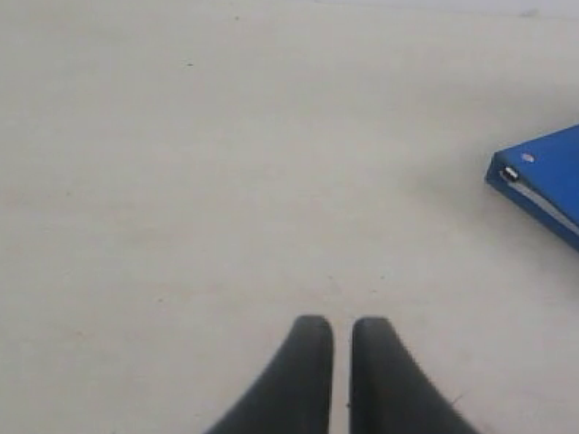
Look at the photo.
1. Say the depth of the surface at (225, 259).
38 centimetres.
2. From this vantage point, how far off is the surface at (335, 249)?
39 centimetres.
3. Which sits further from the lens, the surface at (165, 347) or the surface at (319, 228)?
The surface at (319, 228).
